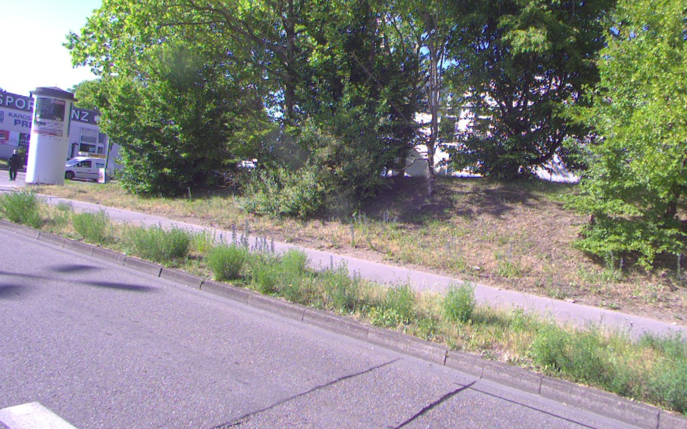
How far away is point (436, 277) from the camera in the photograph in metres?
9.52

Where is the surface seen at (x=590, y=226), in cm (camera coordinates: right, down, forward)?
(535, 25, 1025)

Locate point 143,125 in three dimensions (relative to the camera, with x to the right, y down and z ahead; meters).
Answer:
(-6.49, -2.80, 17.05)

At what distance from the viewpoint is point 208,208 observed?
1594 centimetres

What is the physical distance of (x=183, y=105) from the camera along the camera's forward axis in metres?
17.4

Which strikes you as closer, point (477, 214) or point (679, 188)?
point (679, 188)

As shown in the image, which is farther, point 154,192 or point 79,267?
point 154,192

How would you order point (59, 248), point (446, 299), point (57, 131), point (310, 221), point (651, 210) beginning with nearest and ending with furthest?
point (446, 299) → point (59, 248) → point (651, 210) → point (310, 221) → point (57, 131)

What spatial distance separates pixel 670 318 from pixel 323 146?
998 centimetres

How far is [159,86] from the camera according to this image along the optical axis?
17112 millimetres

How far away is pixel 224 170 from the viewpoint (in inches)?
710

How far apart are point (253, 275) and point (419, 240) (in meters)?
5.54

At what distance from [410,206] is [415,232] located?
1.73 meters

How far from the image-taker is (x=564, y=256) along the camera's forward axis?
10060 mm

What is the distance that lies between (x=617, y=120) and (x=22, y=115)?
55934 mm

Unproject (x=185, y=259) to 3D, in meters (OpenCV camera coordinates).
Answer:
(-2.57, 0.72, 8.50)

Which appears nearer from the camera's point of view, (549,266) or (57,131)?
(549,266)

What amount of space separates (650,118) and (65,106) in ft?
73.7

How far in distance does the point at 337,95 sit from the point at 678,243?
1151 cm

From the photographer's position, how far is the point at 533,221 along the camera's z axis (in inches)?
465

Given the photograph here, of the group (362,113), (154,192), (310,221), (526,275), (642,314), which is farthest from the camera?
(154,192)

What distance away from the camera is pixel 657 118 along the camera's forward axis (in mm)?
8343

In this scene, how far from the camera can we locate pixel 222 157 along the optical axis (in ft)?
56.7
